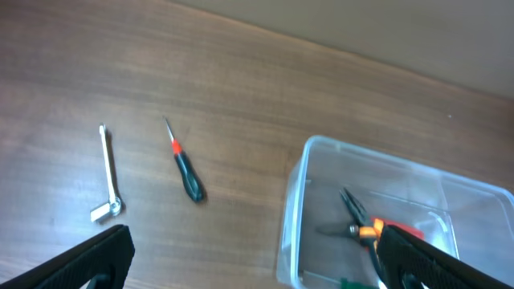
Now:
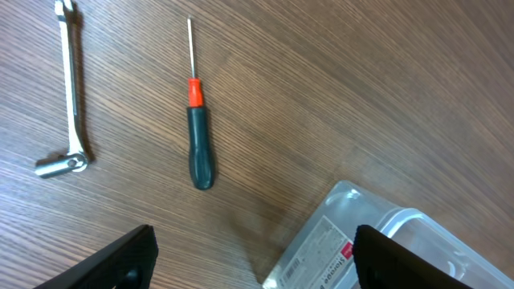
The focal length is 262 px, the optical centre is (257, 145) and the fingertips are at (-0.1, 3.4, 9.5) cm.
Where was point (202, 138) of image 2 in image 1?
[187, 167]
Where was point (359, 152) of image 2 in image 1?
[294, 153]
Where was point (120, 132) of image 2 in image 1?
[138, 184]
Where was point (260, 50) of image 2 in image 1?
[206, 120]
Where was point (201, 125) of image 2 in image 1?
[185, 161]
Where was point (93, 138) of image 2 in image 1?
[123, 192]
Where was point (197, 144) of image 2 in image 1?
[185, 169]
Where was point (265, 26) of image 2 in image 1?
[204, 109]
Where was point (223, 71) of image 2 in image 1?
[190, 136]
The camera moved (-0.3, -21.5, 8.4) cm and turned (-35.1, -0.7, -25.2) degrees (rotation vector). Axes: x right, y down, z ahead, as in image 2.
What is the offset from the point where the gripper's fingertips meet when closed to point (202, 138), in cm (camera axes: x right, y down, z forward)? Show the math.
Same point in image 1: (187, 167)
Lens distortion: small
Corrected for the turn = (187, 167) rotated by (35.1, 0.7, 25.2) degrees = (214, -43)
Disparity in y = -43 − 138 = -181 px
Pixels from centre = -43 − 145 = -188 px
Depth = (focal length × move down − pixels from centre × move ahead) ÷ disparity = (262 × (-21.5) − (-188) × 8.4) ÷ (-181) = (-5633 − (-1579.2)) ÷ (-181) = -4053.8 ÷ (-181) = 22.4 cm
Right of the camera = (x − centre x) × depth ÷ focal length = (202 − 257) × 22.4 ÷ 262 = -4.7 cm
Down from the camera = (y − centre y) × depth ÷ focal length = (138 − 145) × 22.4 ÷ 262 = -0.6 cm
Offset = (right, down, depth) − fingertips = (-4.7, -0.6, 22.4) − (-0.1, 3.4, 9.5) = (-4.6, -4.0, 12.9) cm
Would closing now pinch that exact spot? no
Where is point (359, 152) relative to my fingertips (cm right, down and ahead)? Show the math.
Same point in image 1: (294, 153)
Lens distortion: small
Corrected for the turn = (294, 153) rotated by (35.1, 0.7, 25.2) degrees = (335, 0)
Disparity in y = 0 − 152 = -152 px
Pixels from centre = 0 − 145 = -145 px
Depth = (focal length × move down − pixels from centre × move ahead) ÷ disparity = (262 × (-21.5) − (-145) × 8.4) ÷ (-152) = (-5633 − (-1218)) ÷ (-152) = -4415 ÷ (-152) = 29.0 cm
Right of the camera = (x − centre x) × depth ÷ focal length = (359 − 257) × 29.0 ÷ 262 = 11.3 cm
Down from the camera = (y − centre y) × depth ÷ focal length = (152 − 145) × 29.0 ÷ 262 = 0.8 cm
Offset = (right, down, depth) − fingertips = (11.3, 0.8, 29.0) − (-0.1, 3.4, 9.5) = (11.4, -2.6, 19.5) cm
Would closing now pinch that exact spot? no
